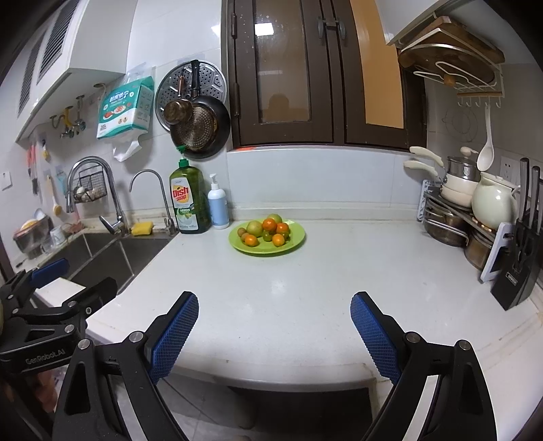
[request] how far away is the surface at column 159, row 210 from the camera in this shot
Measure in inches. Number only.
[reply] 31.1
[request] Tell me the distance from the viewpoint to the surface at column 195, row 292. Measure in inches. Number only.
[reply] 16.3
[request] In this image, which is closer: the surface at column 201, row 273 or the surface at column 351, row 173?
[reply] surface at column 201, row 273
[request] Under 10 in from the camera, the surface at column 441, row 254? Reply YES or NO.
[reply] NO
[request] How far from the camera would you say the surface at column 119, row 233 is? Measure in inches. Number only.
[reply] 29.8
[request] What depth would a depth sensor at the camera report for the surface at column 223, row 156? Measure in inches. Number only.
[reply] 26.6
